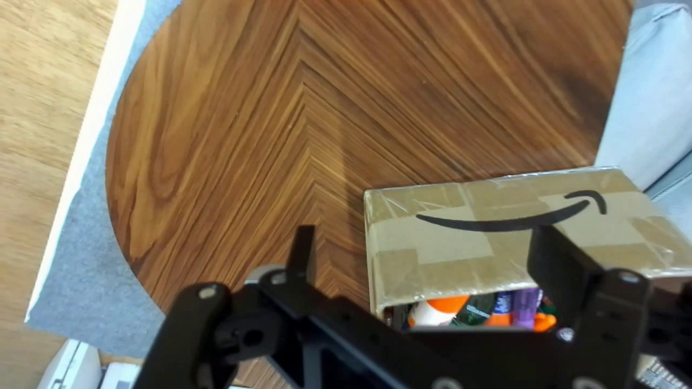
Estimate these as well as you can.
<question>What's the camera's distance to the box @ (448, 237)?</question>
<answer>Around 257 mm.</answer>
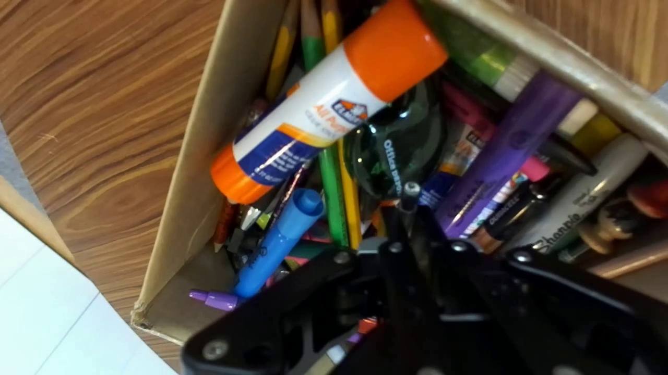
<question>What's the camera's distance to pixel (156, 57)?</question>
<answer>Around 240 mm.</answer>
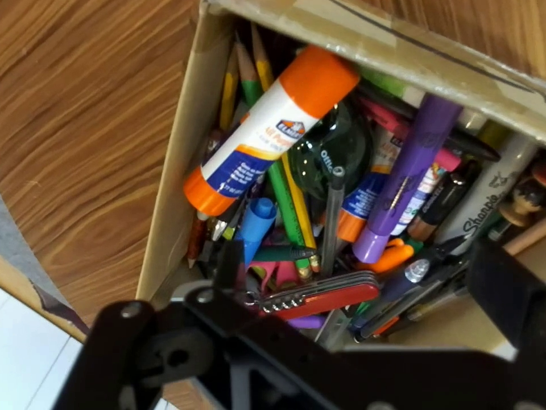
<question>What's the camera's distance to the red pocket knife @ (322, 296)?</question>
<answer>Around 270 mm.</answer>
